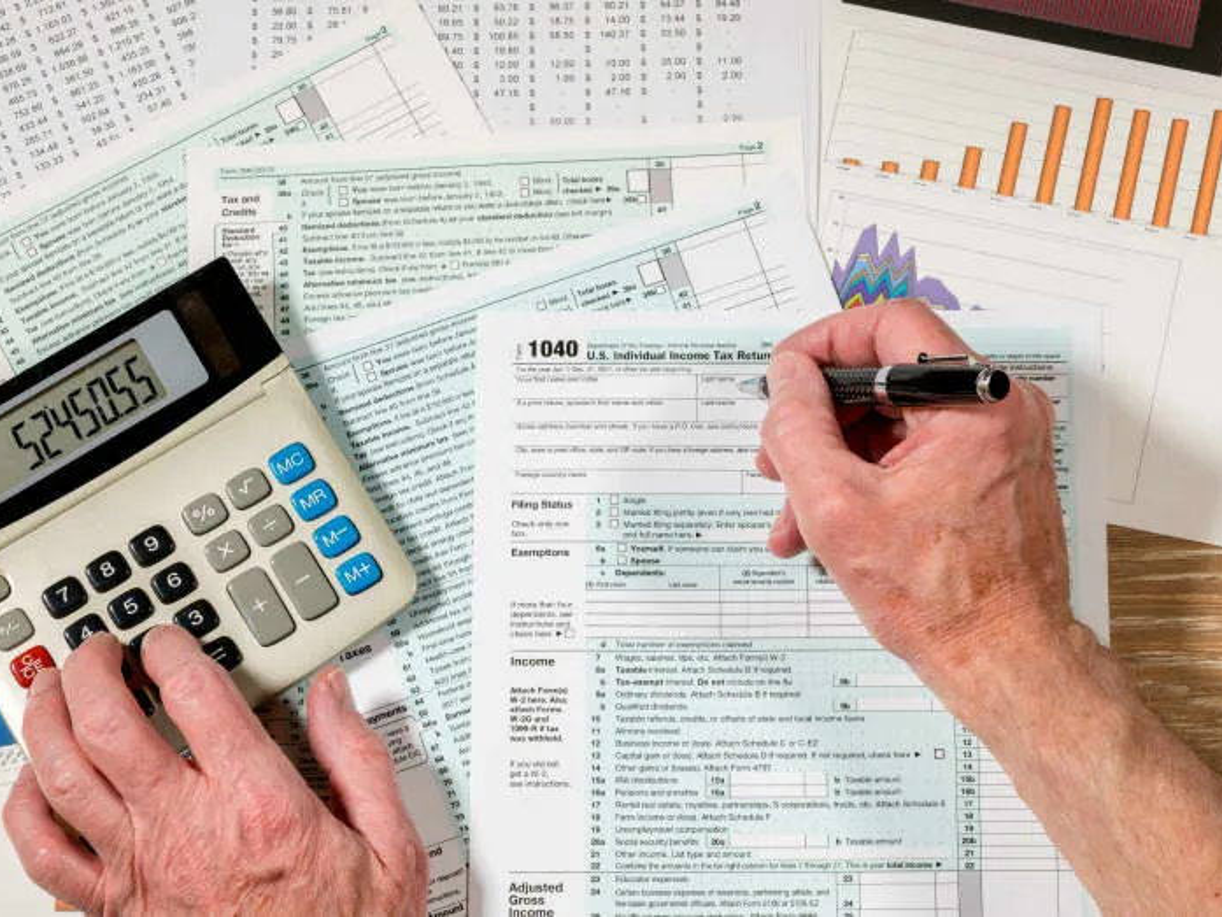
The camera is separated from the calculator near (144, 507) by 56.1 cm.
A grasp on the black pen near (912, 383) requires a jaw opening of about 1.1 cm.
The z-distance from the camera to the printed tax instruction sheet near (432, 404) is 59.4 cm.
